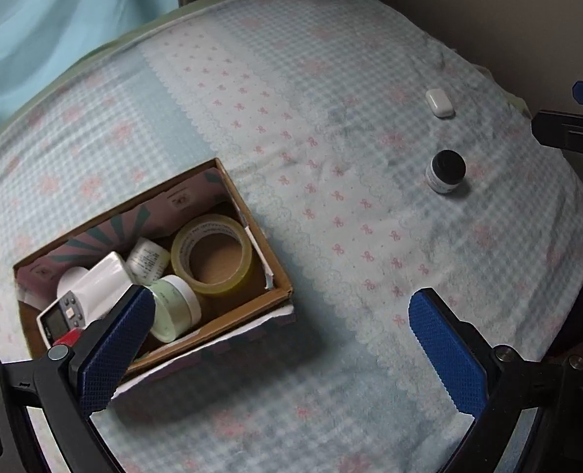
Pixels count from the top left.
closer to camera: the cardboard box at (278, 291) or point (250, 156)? The cardboard box at (278, 291)
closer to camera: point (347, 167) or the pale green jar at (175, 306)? The pale green jar at (175, 306)
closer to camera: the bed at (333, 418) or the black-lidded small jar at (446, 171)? The bed
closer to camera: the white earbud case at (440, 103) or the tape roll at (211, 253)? The tape roll
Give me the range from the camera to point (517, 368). Roughly 6.1 centimetres
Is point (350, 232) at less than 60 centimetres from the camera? Yep
